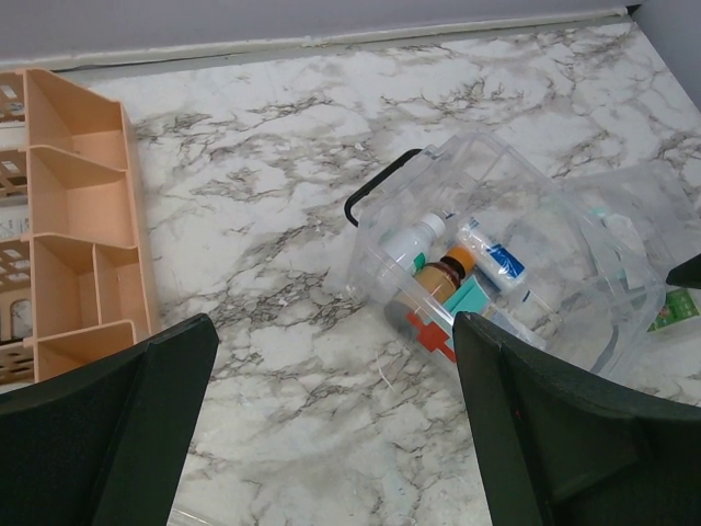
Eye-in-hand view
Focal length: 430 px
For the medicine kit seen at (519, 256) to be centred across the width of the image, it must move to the left.
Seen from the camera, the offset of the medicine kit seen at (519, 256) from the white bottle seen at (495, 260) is 4.2 cm to the right, 0.5 cm up and 4.5 cm forward.
